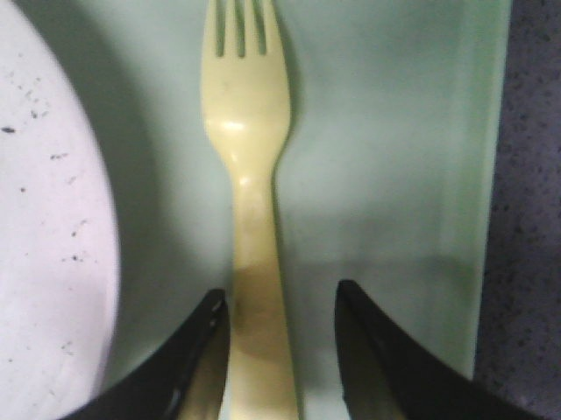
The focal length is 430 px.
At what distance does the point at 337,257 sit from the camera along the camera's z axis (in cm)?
13.3

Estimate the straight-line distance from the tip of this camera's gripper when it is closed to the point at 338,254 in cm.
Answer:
2.7

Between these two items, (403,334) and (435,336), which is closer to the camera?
(403,334)

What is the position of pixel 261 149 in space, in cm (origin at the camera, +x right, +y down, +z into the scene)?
(-0.5, -1.5, 12.6)

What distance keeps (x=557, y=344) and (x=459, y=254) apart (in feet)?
0.141

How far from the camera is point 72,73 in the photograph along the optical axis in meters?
0.132

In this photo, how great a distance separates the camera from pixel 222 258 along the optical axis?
0.438 feet

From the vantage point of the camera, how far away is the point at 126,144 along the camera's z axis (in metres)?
0.133

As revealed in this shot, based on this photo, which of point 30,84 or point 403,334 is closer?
point 403,334

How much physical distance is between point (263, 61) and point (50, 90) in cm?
6.0

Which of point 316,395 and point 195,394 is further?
point 316,395

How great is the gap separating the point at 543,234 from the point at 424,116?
0.169ft

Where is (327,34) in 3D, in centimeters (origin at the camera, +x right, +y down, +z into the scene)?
(1.5, -5.0, 13.1)

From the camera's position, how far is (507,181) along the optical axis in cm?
13.3

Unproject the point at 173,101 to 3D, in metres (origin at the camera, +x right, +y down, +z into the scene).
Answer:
(-0.032, -0.030, 0.132)

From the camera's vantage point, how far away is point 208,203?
133 mm

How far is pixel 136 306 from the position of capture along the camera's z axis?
0.440ft

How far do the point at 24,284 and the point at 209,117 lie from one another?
76 millimetres

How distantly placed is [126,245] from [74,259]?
0.015 m

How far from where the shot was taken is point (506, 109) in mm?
132

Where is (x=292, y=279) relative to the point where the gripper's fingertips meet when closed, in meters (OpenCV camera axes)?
(0.001, -0.007, 0.017)

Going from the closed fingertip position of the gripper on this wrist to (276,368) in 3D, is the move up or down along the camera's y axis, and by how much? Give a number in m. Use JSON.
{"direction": "down", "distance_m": 0.018}

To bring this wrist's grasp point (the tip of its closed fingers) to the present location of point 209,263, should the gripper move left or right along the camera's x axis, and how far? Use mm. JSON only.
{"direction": "left", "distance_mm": 24}

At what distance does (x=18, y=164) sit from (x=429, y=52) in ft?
0.419

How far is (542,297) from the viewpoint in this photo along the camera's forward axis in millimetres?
134
